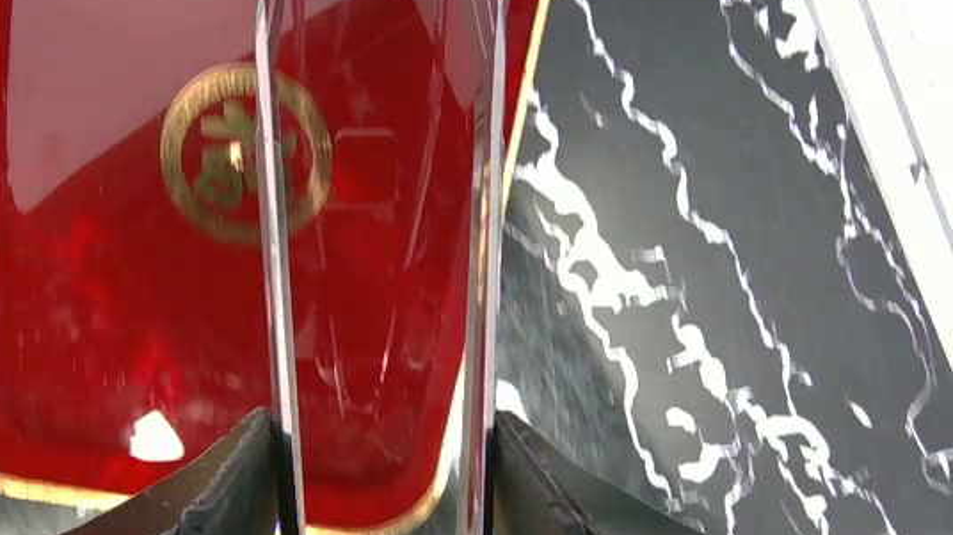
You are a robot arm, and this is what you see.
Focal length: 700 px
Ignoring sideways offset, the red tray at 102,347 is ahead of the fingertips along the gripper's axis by 7 centimeters.
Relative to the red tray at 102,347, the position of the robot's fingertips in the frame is lower.
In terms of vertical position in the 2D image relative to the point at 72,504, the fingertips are further up.
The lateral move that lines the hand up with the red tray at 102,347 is 10 centimeters left.
